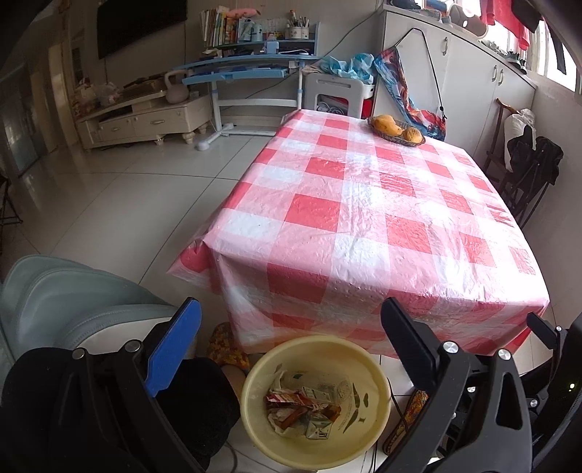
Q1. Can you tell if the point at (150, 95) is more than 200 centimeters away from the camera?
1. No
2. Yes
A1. 1

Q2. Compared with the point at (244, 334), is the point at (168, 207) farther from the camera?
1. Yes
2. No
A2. 1

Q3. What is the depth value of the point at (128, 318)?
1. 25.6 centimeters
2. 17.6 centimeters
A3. 1

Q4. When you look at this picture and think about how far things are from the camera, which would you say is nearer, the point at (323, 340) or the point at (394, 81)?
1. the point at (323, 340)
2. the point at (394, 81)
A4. 1

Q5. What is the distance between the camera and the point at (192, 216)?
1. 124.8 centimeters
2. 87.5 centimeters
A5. 2

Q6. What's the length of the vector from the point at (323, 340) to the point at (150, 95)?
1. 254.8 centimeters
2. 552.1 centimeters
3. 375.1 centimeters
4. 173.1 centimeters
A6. 4

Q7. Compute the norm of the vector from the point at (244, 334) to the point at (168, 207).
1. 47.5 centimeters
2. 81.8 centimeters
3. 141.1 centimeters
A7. 2

